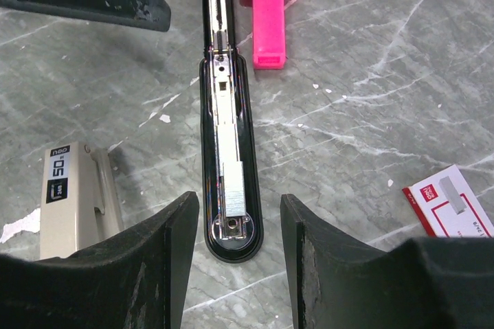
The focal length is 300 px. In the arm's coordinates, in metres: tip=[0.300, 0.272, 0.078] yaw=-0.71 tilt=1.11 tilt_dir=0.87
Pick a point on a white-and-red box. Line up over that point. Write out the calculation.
White-and-red box: at (442, 199)
Where the gripper would land: (242, 208)
Offset right in the image ≈ 0.137 m
Offset up in the image ≈ 0.007 m
Image right, in the arm's axes = (cos(yaw), sin(yaw)) = (cos(-0.71), sin(-0.71)) = (0.758, -0.652)
Image up, in the arm's axes = (-sin(yaw), cos(yaw)) = (0.652, 0.758)
Move = offset right × image right + offset up × image up = 0.137 × (0.758, -0.652) + 0.007 × (0.652, 0.758) = (0.108, -0.084) m
Target = tip + move = (0.300, 0.272) + (0.108, -0.084) = (0.408, 0.188) m
Length of the move = √(0.108² + (-0.084)²) = 0.137 m
Lined up to begin with (within 0.02 m)? 0.137 ≥ 0.02, so no
